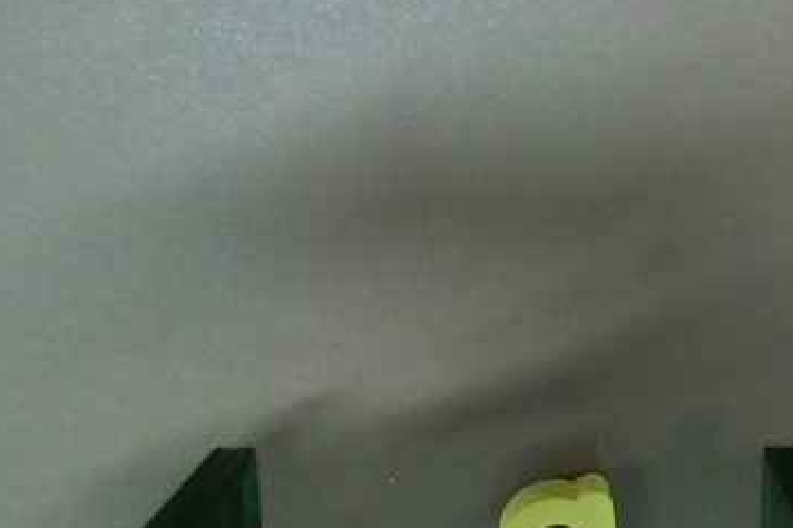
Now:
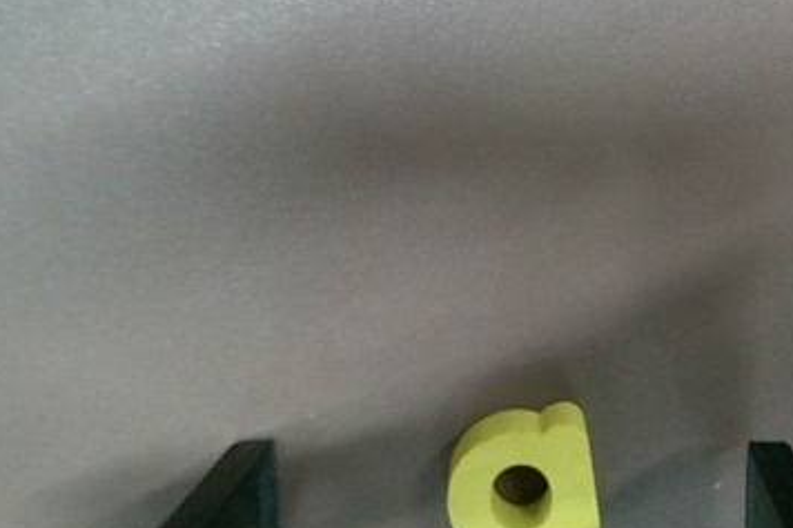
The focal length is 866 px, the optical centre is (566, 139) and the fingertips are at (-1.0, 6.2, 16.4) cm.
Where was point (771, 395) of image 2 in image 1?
[761, 439]
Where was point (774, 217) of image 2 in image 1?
[756, 297]
